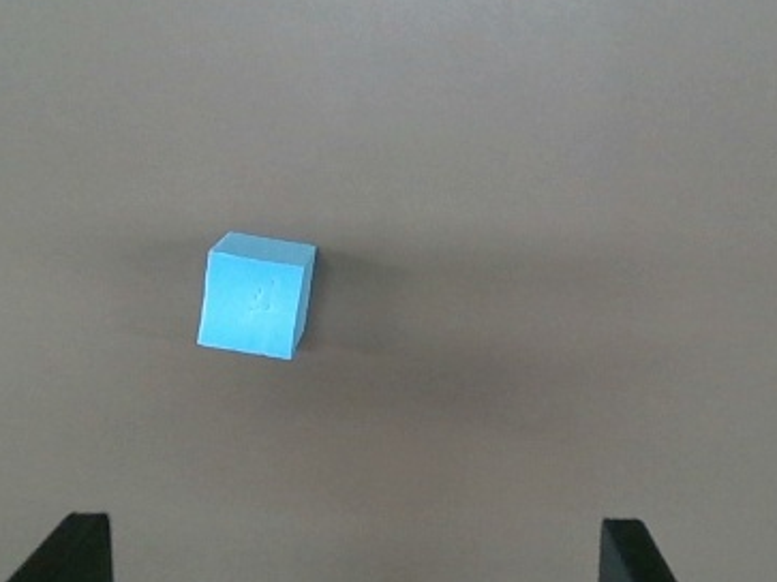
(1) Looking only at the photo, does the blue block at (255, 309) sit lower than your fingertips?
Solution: no
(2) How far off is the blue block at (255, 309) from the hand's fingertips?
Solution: approximately 0.351 m
